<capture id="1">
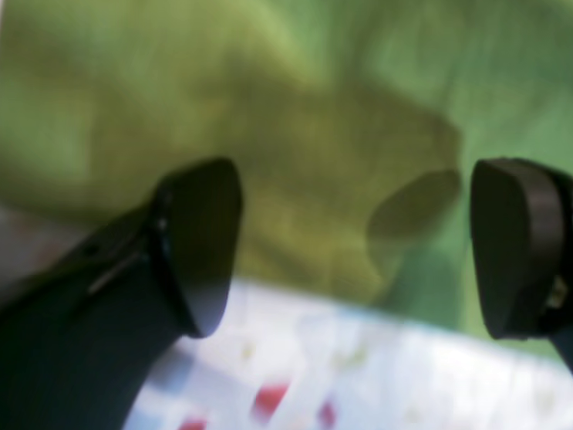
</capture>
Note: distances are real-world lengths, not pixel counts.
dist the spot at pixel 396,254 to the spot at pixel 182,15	80 millimeters
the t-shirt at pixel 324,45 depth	108 millimeters
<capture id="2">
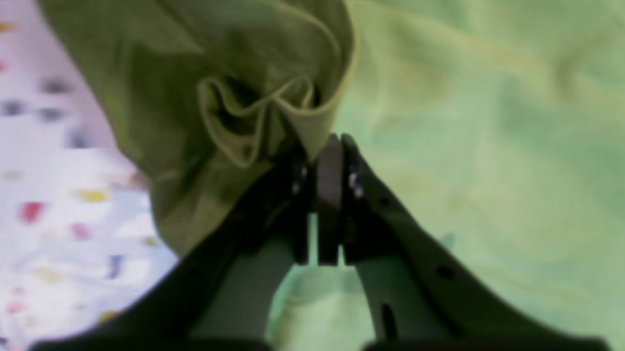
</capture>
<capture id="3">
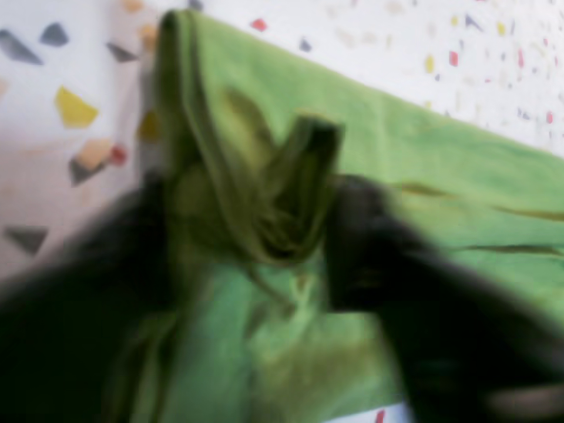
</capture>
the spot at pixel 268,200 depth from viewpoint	103 millimeters
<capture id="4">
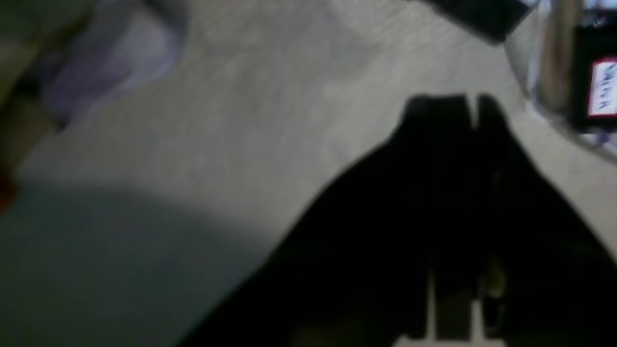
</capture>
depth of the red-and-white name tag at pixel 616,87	606 millimeters
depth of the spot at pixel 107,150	917 millimeters
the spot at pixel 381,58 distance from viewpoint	729 millimeters
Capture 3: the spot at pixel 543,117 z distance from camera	265 millimeters
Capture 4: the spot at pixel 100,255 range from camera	1073 millimeters
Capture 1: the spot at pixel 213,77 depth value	107 millimeters
